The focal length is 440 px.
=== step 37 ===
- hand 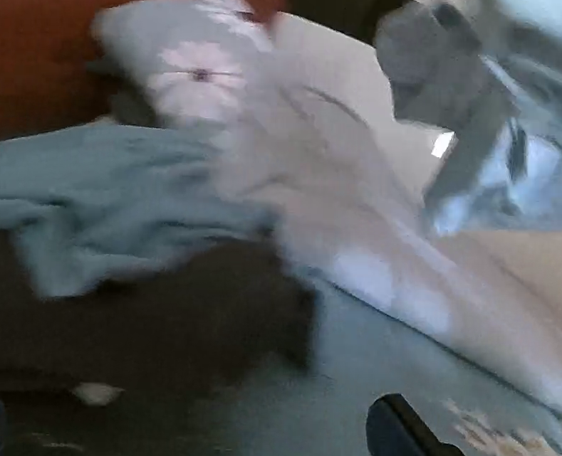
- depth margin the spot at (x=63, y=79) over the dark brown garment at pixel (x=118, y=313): 425 millimetres
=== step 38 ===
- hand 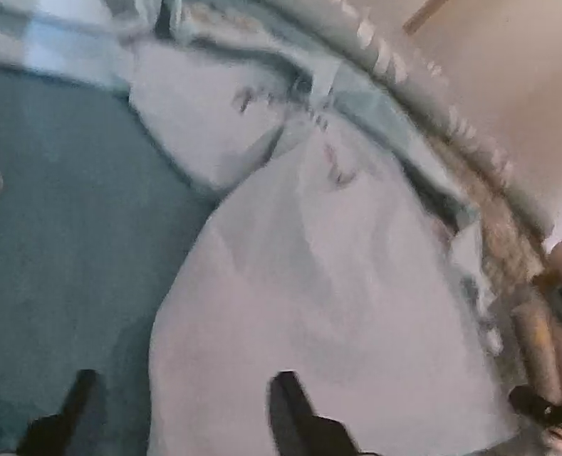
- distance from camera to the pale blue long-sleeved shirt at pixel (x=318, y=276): 248 millimetres
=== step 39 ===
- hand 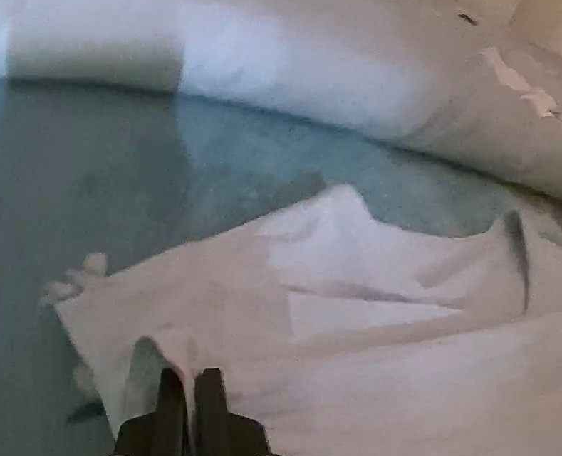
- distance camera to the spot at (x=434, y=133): 299 millimetres
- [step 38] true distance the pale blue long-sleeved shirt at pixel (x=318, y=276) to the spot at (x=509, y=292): 470 millimetres
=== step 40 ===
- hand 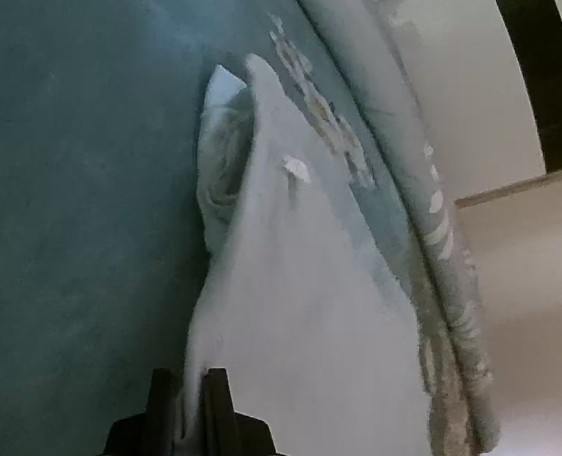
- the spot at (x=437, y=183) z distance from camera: 697 millimetres
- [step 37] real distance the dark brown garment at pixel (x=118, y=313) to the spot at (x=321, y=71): 1873 millimetres
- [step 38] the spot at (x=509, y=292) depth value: 583 millimetres
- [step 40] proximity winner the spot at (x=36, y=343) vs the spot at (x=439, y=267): The spot at (x=36, y=343)
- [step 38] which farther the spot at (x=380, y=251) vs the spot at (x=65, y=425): The spot at (x=380, y=251)
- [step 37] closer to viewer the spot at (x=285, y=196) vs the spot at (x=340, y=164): The spot at (x=285, y=196)
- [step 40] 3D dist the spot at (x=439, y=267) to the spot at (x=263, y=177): 611 millimetres
